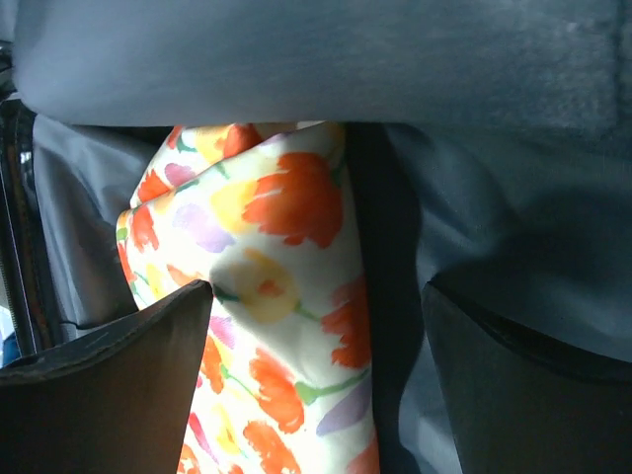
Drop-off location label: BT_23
> Is the spot at <329, 458> set back farther from the camera than the floral cloth near <285, 258>?
yes
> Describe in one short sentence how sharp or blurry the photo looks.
The photo looks soft and slightly blurry overall.
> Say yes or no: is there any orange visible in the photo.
Yes, there is orange.
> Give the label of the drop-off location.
BT_23
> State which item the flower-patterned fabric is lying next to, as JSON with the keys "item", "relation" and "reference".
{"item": "flower-patterned fabric", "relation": "next to", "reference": "dark grey fabric"}
